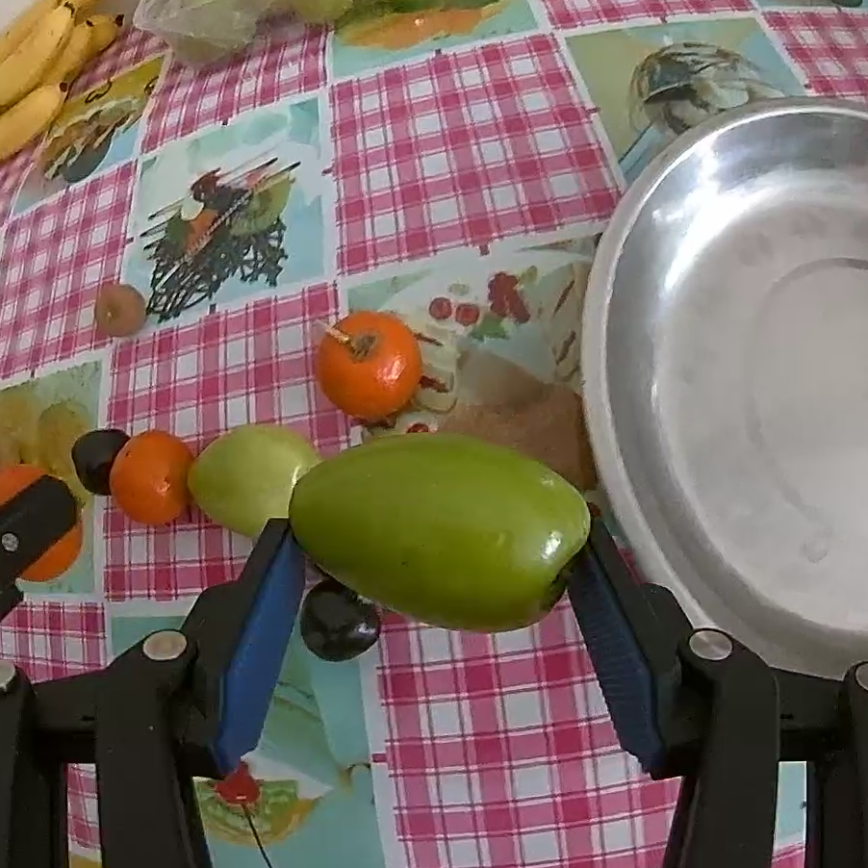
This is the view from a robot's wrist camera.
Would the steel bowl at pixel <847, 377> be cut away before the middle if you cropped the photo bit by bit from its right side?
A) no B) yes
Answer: B
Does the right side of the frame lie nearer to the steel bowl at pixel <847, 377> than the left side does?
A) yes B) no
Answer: A
